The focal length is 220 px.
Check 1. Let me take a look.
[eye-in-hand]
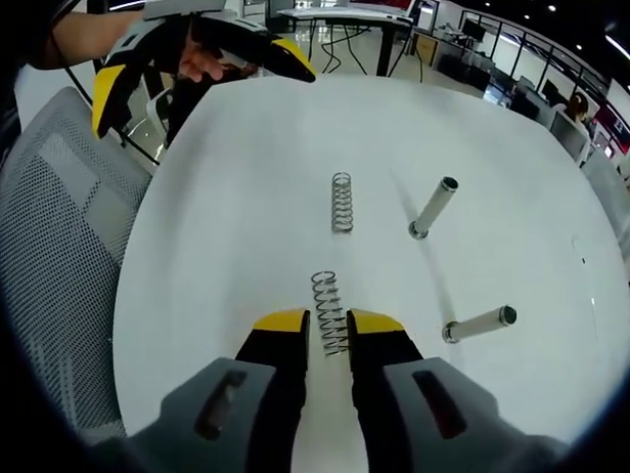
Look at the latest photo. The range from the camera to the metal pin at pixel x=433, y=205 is 13 cm.
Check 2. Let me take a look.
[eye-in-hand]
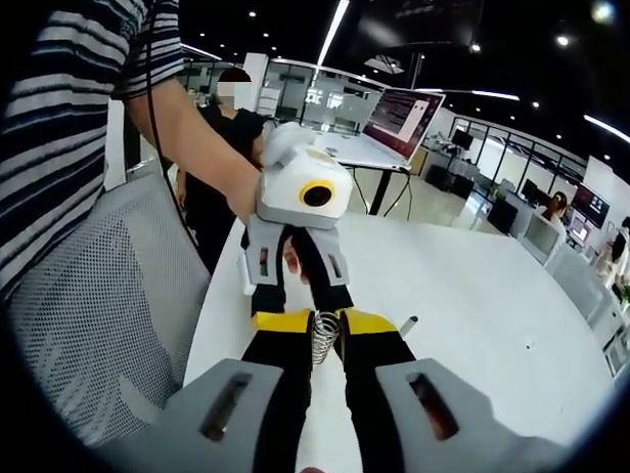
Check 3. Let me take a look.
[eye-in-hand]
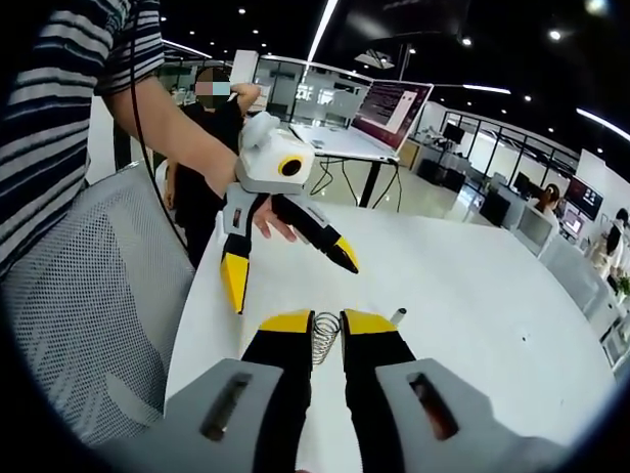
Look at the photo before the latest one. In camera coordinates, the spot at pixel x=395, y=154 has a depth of 61 cm.
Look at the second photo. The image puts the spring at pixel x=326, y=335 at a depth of 12 cm.
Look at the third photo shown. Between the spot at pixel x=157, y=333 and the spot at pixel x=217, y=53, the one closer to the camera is the spot at pixel x=157, y=333.
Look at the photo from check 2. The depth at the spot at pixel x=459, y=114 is 424 cm.
